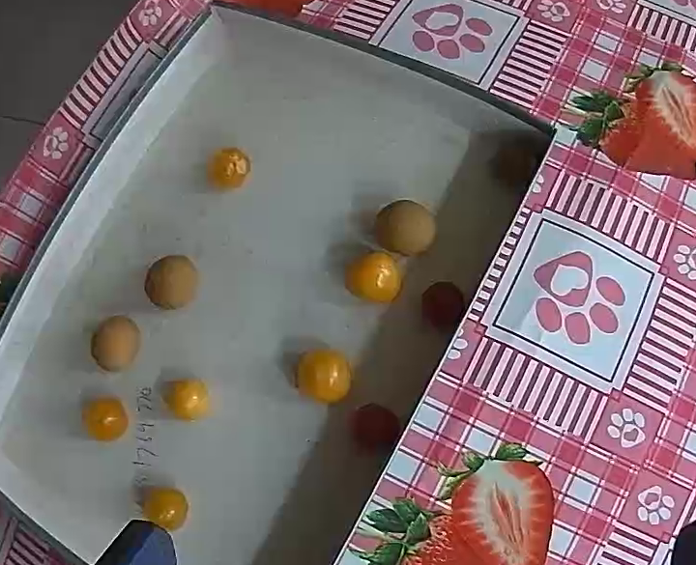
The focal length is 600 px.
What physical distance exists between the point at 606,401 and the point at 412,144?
16.3cm

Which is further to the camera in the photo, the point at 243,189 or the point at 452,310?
the point at 243,189

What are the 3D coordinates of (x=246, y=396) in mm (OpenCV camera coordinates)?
(-49, 54, 280)

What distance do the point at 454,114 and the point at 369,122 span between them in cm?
4.6

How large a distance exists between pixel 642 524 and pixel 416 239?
0.173m

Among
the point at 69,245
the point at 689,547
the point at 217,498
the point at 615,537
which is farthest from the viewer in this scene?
the point at 69,245

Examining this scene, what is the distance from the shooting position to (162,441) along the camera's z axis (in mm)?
279

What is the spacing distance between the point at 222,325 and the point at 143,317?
0.046 meters

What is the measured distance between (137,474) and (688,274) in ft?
0.979

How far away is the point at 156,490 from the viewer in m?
0.267

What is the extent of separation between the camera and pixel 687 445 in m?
0.246

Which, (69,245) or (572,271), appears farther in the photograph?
(69,245)

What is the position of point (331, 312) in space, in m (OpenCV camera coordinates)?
(-0.008, 0.014, 0.287)

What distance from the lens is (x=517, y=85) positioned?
0.315 metres

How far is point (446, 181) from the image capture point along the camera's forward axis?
0.300 meters

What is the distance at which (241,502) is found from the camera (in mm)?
267

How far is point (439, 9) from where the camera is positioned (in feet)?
1.108

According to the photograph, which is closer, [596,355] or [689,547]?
[689,547]

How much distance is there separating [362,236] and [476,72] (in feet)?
0.389

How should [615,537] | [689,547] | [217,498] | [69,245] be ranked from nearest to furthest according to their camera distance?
[689,547], [615,537], [217,498], [69,245]

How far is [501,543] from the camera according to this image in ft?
0.813

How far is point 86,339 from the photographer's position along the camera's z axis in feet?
0.991

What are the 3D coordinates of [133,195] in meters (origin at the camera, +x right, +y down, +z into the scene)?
(-0.122, -0.051, 0.323)
